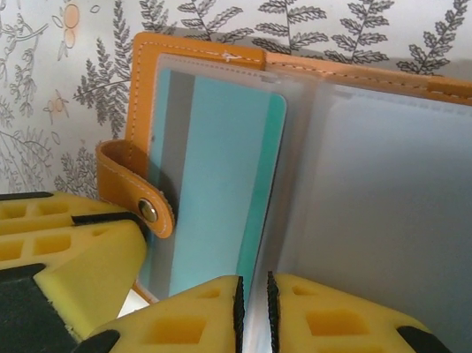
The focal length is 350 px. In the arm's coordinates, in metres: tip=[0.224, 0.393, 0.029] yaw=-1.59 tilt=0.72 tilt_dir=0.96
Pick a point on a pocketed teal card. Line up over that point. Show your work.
Pocketed teal card: pixel (223, 177)
Where the gripper would land: (260, 288)
Gap right in the picture ≈ -0.013 m
Gap up in the picture ≈ 0.030 m
Picture right, in the arm's axes = (cos(yaw), sin(yaw)) = (cos(-1.59), sin(-1.59)) = (-0.019, -1.000)
Picture up, in the arm's axes = (-sin(yaw), cos(yaw)) = (1.000, -0.019)
Move = gap right × picture right + gap up × picture up = -0.013 × (-0.019, -1.000) + 0.030 × (1.000, -0.019) = (0.030, 0.012) m
Target = tip + move = (0.224, 0.393) + (0.030, 0.012) = (0.254, 0.405) m
Distance to move = √(0.030² + 0.012²) = 0.032 m
Lined up before moving (within 0.02 m)? 0.032 ≥ 0.02, so no
